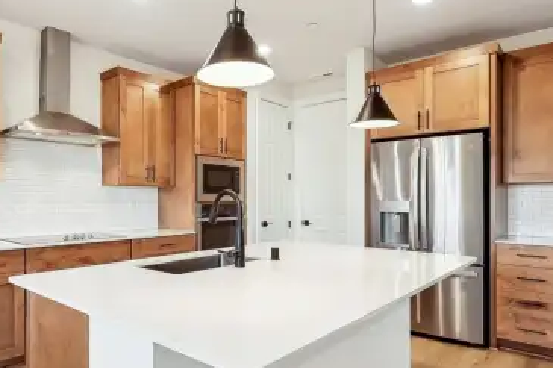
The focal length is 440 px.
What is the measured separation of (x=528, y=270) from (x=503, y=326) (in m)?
0.47

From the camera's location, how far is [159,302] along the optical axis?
1255mm

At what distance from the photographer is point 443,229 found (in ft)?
12.3

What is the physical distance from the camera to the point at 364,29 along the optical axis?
151 inches

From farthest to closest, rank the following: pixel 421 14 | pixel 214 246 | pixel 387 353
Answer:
pixel 214 246 > pixel 421 14 > pixel 387 353

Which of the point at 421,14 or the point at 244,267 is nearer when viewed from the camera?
the point at 244,267

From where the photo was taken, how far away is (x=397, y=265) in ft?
6.82

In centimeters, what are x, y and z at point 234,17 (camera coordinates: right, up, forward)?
(-18, 65, 170)

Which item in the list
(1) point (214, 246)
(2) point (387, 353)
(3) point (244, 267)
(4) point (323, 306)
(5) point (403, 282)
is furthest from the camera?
(1) point (214, 246)

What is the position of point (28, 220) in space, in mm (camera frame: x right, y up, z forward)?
(-2034, -297, 3291)

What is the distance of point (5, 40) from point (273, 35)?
2196mm

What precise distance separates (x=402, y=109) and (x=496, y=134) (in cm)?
75

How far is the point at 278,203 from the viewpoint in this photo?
5356 millimetres

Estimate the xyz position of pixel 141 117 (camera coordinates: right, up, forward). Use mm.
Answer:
(-1260, 615, 3905)

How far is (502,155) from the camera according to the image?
380cm

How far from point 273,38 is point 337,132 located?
1638 millimetres

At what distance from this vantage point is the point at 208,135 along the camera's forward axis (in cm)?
418

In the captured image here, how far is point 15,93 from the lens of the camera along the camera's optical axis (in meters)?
3.25

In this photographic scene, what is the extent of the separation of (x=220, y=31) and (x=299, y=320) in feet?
10.1

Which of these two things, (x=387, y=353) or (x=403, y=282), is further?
(x=387, y=353)

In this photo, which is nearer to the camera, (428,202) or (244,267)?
(244,267)

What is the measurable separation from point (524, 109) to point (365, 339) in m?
2.53

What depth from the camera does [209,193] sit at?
4.15 metres
